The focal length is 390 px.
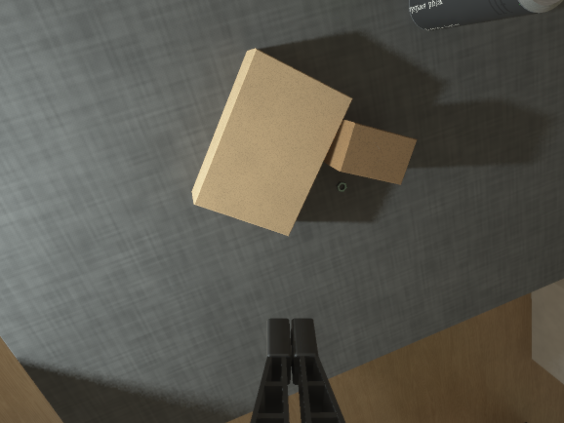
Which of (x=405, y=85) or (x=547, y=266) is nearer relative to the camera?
(x=405, y=85)

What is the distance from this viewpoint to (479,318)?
165.0 centimetres

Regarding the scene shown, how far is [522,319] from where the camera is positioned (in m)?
1.72

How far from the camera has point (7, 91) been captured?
1.040 feet

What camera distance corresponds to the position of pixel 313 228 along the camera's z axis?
432mm

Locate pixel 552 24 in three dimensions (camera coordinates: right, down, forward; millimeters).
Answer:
(294, -203, 425)

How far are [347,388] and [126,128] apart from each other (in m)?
1.54

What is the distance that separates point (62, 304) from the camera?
1.270 ft

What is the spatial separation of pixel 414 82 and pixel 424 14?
0.07 m

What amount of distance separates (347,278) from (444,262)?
0.438ft

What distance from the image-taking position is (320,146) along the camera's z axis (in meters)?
0.36

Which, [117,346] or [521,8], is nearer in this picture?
[521,8]

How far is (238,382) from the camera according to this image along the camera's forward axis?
1.561 ft

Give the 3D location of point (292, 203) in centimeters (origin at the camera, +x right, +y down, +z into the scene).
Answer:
(1.0, -0.8, 36.8)

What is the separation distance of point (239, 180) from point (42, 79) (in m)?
0.18

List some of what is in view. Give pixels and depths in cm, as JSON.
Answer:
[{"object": "nut", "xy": [338, 186], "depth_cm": 41.7}, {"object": "can", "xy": [480, 2], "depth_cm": 29.4}, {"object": "box", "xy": [269, 143], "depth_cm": 34.4}]

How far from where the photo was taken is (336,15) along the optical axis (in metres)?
0.36

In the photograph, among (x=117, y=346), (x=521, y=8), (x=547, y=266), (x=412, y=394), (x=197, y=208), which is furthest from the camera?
(x=412, y=394)
